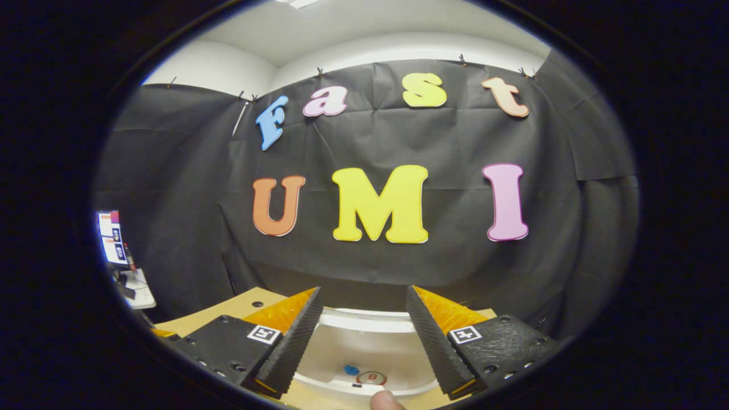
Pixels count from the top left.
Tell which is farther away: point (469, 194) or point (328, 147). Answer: Point (328, 147), I'd say.
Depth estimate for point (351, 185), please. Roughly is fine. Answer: Point (351, 185) sits about 67 centimeters away.
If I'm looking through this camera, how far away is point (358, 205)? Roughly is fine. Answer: That's 67 centimeters.
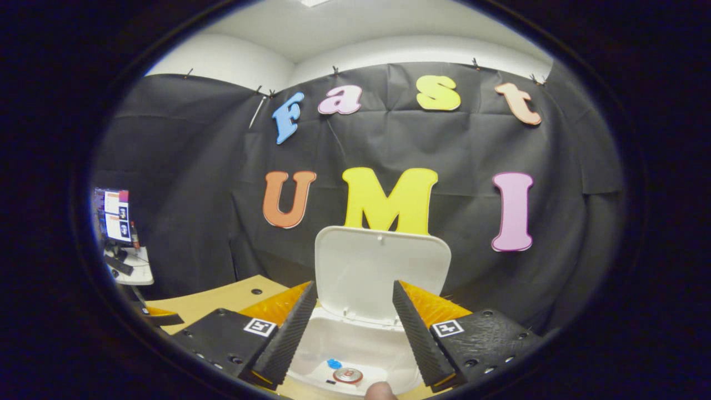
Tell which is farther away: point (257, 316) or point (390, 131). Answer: Point (390, 131), I'd say.
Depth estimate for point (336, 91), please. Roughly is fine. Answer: Point (336, 91) sits about 74 centimeters away.
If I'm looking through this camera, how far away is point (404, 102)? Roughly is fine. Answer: That's 61 centimeters.
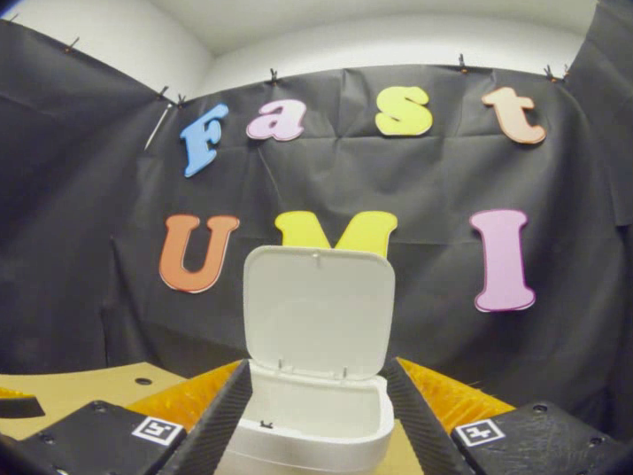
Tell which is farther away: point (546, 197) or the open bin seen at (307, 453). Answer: Point (546, 197), I'd say.
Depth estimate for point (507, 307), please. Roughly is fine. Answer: Point (507, 307) sits about 55 centimeters away.
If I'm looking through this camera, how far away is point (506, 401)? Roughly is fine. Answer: That's 50 centimeters.
